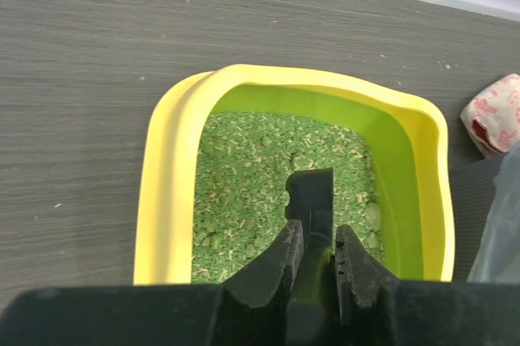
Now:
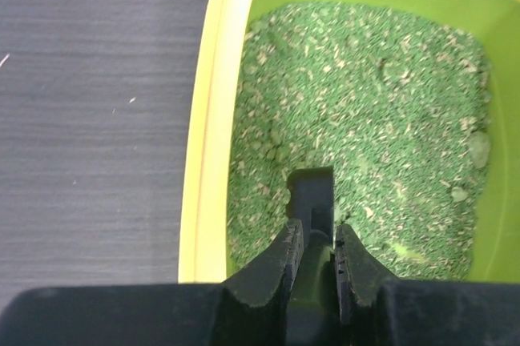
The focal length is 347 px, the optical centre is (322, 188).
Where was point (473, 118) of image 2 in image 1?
[366, 193]
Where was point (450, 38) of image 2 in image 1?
[340, 134]
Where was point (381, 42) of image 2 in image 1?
[289, 140]
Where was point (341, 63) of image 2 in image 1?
[259, 159]
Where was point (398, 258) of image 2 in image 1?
hidden
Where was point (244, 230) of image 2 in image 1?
hidden
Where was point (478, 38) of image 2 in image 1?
[360, 133]
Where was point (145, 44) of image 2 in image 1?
[71, 152]
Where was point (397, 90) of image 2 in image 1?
hidden
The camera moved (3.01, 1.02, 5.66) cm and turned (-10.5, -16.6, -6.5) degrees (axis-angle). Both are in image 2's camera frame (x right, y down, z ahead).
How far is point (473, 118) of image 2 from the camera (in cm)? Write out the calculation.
Same point in image 1: (366, 193)
Lens distortion: small
Corrected for the turn = (366, 193) rotated by (10.5, 16.6, 6.5) degrees = (480, 138)
Disparity in y = 138 − 118 = 20 px
Pixels from centre = 138 − 188 = -50 px
Depth = (focal length × move down − pixels from centre × move ahead) / disparity = (347 × 1.02 − (-50) × 5.66) / 20 = (353.94 − (-283)) / 20 = 636.94 / 20 = 31.8 cm
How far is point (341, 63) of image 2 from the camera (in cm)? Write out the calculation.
Same point in image 1: (259, 159)
Lens distortion: small
Corrected for the turn = (259, 159) rotated by (10.5, 16.6, 6.5) degrees = (368, 92)
Disparity in y = 92 − 63 = 29 px
Pixels from centre = 92 − 188 = -96 px
Depth = (focal length × move down − pixels from centre × move ahead) / disparity = (347 × 1.02 − (-96) × 5.66) / 29 = (353.94 − (-543.36)) / 29 = 897.3 / 29 = 30.9 cm
